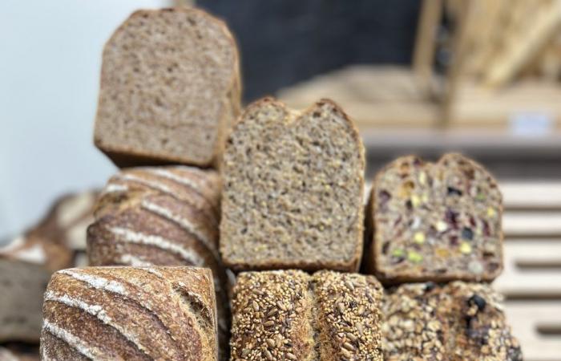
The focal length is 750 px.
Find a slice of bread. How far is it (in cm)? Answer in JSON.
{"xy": [292, 189], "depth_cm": 56.3}
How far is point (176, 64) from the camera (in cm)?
61.9
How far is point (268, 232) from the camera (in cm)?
56.0
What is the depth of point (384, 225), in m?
0.574
